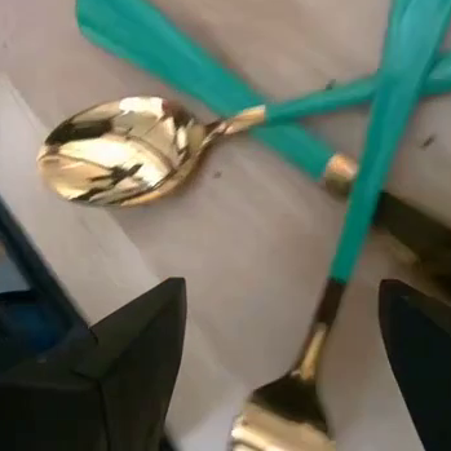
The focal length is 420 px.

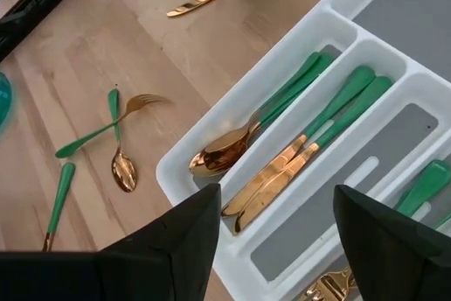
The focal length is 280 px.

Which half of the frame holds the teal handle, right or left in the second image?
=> right
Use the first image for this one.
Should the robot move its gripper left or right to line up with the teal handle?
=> right
